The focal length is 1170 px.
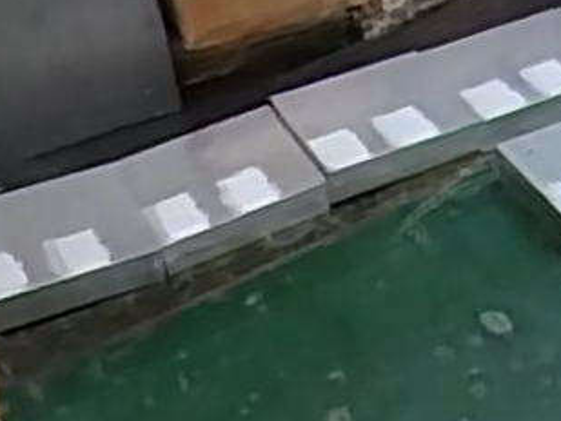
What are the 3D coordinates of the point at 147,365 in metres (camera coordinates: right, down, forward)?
(-0.070, 0.083, 0.621)

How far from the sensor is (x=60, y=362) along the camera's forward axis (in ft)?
2.065

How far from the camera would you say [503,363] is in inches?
23.96

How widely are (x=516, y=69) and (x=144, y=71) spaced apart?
0.240 m

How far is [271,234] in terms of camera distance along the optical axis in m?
0.703

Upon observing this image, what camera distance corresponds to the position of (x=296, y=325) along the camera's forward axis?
639 millimetres

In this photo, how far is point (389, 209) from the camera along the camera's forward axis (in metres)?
0.712

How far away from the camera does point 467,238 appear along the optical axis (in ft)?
2.234

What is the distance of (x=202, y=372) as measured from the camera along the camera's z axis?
0.619 m

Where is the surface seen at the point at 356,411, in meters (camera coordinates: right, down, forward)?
(0.039, 0.103, 0.593)

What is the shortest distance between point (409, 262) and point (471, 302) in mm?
46

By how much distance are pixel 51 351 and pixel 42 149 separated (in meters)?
0.170

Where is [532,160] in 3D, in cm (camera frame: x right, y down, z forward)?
(14.8, -2.9, 68.6)

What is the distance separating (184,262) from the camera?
27.23 inches

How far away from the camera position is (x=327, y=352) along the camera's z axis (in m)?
0.622
